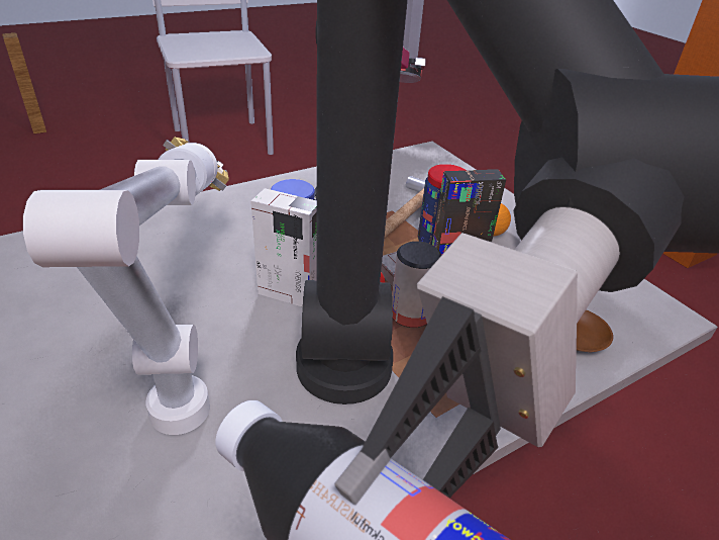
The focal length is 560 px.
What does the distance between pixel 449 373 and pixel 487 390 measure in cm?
4.4

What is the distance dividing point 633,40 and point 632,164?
0.083 metres

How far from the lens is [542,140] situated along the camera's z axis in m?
0.327

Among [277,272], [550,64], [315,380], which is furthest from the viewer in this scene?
[277,272]

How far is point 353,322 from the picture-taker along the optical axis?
681 mm

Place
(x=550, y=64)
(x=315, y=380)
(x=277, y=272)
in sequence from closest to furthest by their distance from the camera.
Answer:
(x=550, y=64) → (x=315, y=380) → (x=277, y=272)

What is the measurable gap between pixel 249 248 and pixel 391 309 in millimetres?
405

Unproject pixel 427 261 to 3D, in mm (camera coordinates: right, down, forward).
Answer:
(97, -12, 793)

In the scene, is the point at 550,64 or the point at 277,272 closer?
the point at 550,64

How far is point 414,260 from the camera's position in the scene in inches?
31.23

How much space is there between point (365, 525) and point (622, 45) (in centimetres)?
27.7

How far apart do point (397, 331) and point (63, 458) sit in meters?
0.467

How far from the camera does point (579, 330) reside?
869 millimetres

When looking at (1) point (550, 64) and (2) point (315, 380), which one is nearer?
(1) point (550, 64)

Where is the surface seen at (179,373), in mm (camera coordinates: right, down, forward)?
(-209, 120, 648)

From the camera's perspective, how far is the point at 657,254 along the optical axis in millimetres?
281

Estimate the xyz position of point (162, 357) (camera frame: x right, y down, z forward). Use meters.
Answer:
(-0.214, 0.095, 0.607)

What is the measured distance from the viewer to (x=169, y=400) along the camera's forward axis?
668 millimetres

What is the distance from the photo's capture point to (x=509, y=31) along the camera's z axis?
324 millimetres

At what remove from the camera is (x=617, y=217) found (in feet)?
0.901

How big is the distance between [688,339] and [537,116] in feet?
2.322

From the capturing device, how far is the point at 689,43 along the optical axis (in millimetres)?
1850
